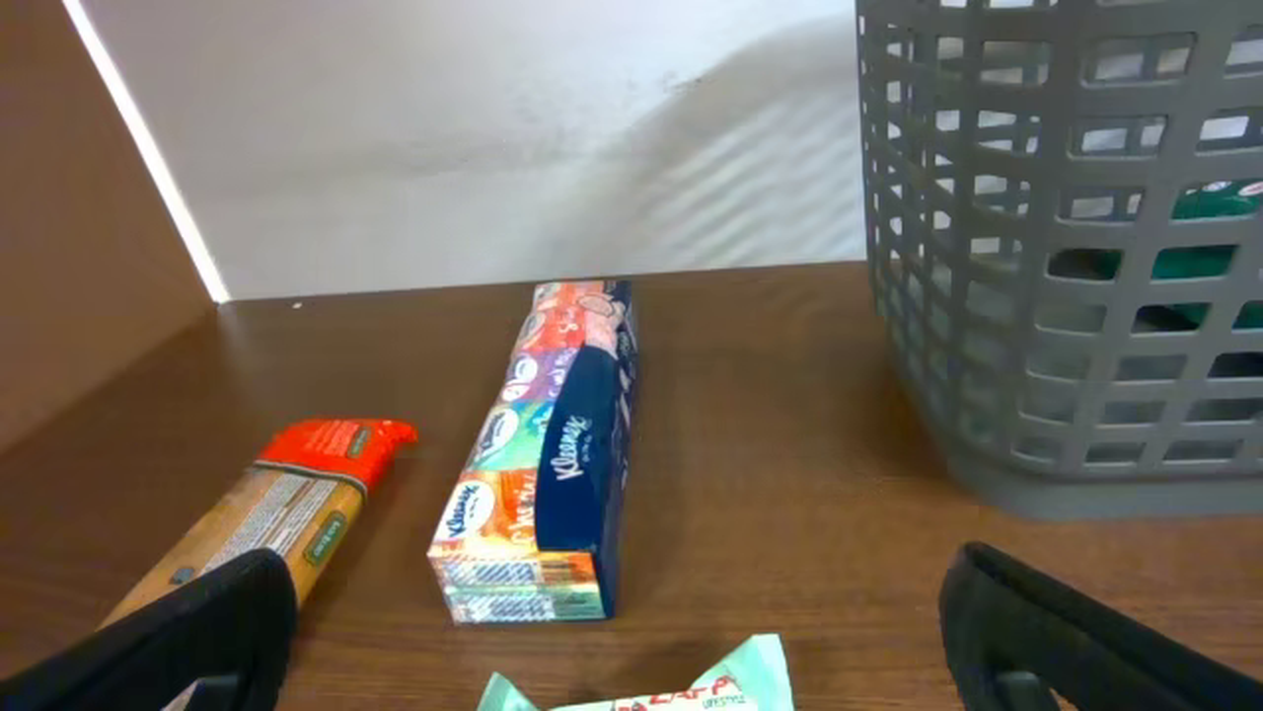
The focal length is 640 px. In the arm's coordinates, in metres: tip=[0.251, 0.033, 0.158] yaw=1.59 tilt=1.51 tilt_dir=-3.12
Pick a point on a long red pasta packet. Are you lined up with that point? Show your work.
Long red pasta packet: pixel (277, 518)
Where the gripper would land if lowered straight down: below the picture
Error right in the picture ≈ -0.197 m
Error up in the picture ≈ 0.177 m
Picture right, in the arm's axes = (cos(yaw), sin(yaw)) = (cos(1.59), sin(1.59)) = (-0.019, 1.000)
Picture up, in the arm's axes = (-sin(yaw), cos(yaw)) = (-1.000, -0.019)
Move = error right × picture right + error up × picture up = -0.197 × (-0.019, 1.000) + 0.177 × (-1.000, -0.019) = (-0.173, -0.200) m
New position = tip + move = (0.251, 0.033) + (-0.173, -0.200) = (0.078, -0.167) m
Distance to move = √((-0.173)² + (-0.200)²) = 0.264 m
Lined up (within 0.02 m)? 0.264 ≥ 0.02, so no
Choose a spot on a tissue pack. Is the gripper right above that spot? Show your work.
Tissue pack: pixel (549, 459)
Where the gripper would land if lowered straight down: below the picture
Error right in the picture ≈ -0.051 m
Error up in the picture ≈ 0.174 m
Picture right, in the arm's axes = (cos(yaw), sin(yaw)) = (cos(1.59), sin(1.59)) = (-0.019, 1.000)
Picture up, in the arm's axes = (-sin(yaw), cos(yaw)) = (-1.000, -0.019)
Move = error right × picture right + error up × picture up = -0.051 × (-0.019, 1.000) + 0.174 × (-1.000, -0.019) = (-0.173, -0.054) m
New position = tip + move = (0.251, 0.033) + (-0.173, -0.054) = (0.078, -0.021) m
Distance to move = √((-0.173)² + (-0.054)²) = 0.181 m
Lined up (within 0.02 m)? 0.181 ≥ 0.02, so no
